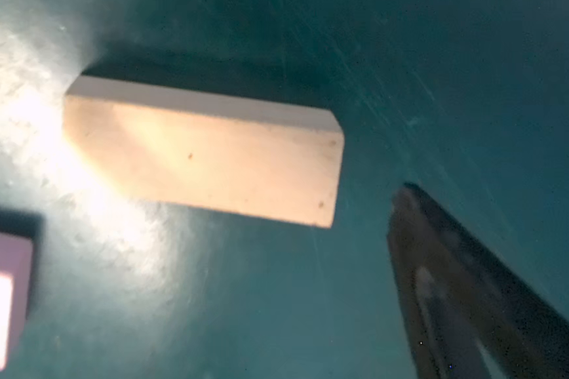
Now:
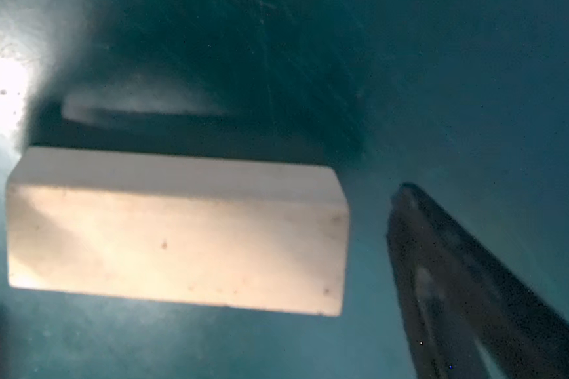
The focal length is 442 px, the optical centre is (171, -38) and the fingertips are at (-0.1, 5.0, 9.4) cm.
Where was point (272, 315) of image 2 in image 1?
[274, 224]
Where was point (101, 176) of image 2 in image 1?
[141, 96]
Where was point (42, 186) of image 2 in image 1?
[93, 99]
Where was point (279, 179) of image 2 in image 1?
[287, 112]
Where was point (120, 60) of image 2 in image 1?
[161, 7]
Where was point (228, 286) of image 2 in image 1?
[240, 195]
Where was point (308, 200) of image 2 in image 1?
[311, 127]
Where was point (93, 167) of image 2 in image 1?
[135, 89]
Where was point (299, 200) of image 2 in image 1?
[303, 127]
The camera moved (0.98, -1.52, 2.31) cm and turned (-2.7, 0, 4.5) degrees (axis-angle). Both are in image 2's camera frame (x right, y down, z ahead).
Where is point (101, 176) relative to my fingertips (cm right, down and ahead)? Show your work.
Match in image 1: (141, 96)
Lens distortion: small
Corrected for the turn = (141, 96) rotated by (2.7, 0, -4.5) degrees = (151, 75)
Disparity in y = 75 − 176 = -101 px
Pixels from centre = 75 − (-38) = 113 px
Depth = (focal length × move down − pixels from centre × move ahead) ÷ disparity = (442 × (-1.52) − 113 × 2.31) ÷ (-101) = (-671.84 − 261.03) ÷ (-101) = -932.87 ÷ (-101) = 9.2 cm
Right of the camera ≈ -1.5 cm
Down from the camera ≈ 4.2 cm
Offset = (right, down, depth) − fingertips = (-1.5, 4.2, 9.2) − (-0.1, 5.0, 9.4) = (-1.4, -0.8, -0.2) cm
Between the fingers? yes
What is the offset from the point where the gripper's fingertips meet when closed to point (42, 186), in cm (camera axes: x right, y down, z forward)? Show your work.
Match in image 1: (93, 99)
Lens distortion: small
Corrected for the turn = (93, 99) rotated by (2.7, 0, -4.5) degrees = (104, 82)
Disparity in y = 82 − 186 = -104 px
Pixels from centre = 82 − (-38) = 120 px
Depth = (focal length × move down − pixels from centre × move ahead) ÷ disparity = (442 × (-1.52) − 120 × 2.31) ÷ (-104) = (-671.84 − 277.2) ÷ (-104) = -949.04 ÷ (-104) = 9.1 cm
Right of the camera ≈ -2.7 cm
Down from the camera ≈ 4.3 cm
Offset = (right, down, depth) − fingertips = (-2.7, 4.3, 9.1) − (-0.1, 5.0, 9.4) = (-2.6, -0.7, -0.3) cm
Between the fingers? maybe
